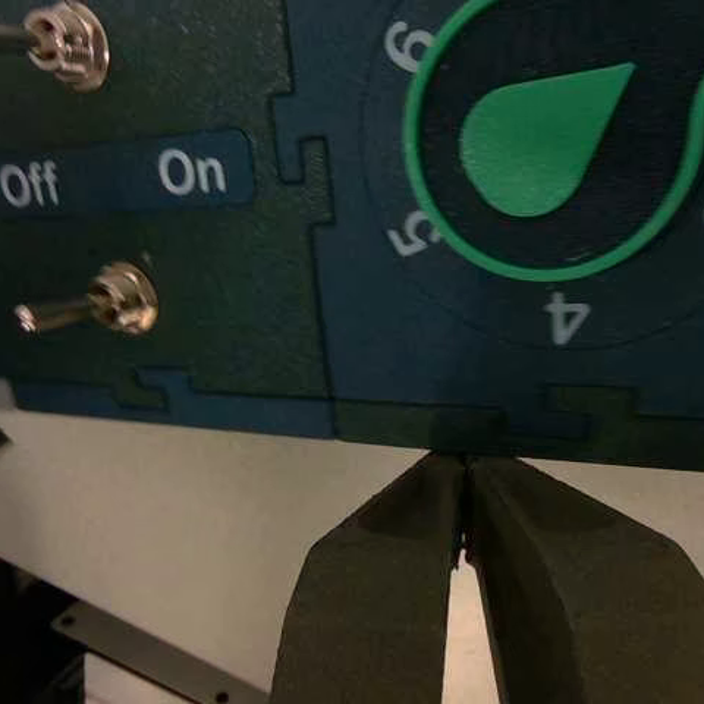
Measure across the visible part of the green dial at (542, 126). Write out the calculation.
Actual size ≈ 2.1 cm
Edge pixels: (482, 98), (596, 152)
Size in the image = √((596 - 482)² + (152 - 98)²) = 126 px
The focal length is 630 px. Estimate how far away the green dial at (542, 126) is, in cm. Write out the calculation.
Distance from the camera = focal length × actual size / size in the image = 630 × 2.1 / 126 = 10.5 cm
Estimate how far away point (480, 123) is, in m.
0.104
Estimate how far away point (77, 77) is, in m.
0.123
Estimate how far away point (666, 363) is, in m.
0.107
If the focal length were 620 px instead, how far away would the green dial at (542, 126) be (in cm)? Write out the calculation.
Distance from the camera = focal length × actual size / size in the image = 620 × 2.1 / 126 = 10.3 cm
